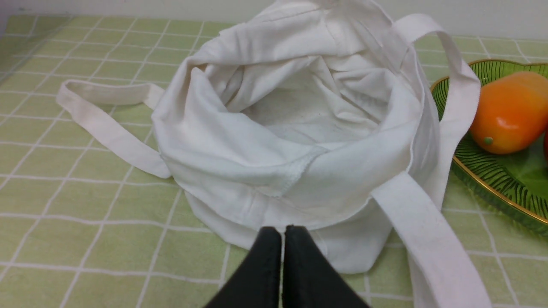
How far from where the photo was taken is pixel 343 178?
0.731ft

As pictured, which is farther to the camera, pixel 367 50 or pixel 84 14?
pixel 84 14

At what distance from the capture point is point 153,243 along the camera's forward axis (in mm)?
269

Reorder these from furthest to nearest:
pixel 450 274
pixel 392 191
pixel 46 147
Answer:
pixel 46 147
pixel 392 191
pixel 450 274

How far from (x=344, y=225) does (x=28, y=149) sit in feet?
0.91

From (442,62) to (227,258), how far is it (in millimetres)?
373

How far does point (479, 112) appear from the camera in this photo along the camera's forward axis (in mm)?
323

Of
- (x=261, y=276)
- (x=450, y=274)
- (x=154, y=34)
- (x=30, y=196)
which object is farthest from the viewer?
(x=154, y=34)

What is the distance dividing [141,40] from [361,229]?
38.5 cm

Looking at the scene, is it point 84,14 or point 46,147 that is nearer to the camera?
point 46,147

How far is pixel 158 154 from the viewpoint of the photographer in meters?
0.33

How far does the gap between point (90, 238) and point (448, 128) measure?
277 millimetres

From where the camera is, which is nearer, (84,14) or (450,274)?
(450,274)

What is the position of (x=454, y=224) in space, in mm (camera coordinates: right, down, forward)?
(134, 50, 292)

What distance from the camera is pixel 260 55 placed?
0.32 meters

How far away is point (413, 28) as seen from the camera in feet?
0.87

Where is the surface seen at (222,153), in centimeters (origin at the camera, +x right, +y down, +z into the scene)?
(-3.2, -0.3, 23.2)

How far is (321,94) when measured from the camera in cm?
37.0

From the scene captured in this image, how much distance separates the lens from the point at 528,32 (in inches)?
20.93

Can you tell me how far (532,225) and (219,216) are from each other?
21.3 cm

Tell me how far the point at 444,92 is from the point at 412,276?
0.20 m

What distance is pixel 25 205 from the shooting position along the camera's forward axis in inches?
11.40

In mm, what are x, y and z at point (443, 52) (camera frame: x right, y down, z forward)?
(214, -136, 497)
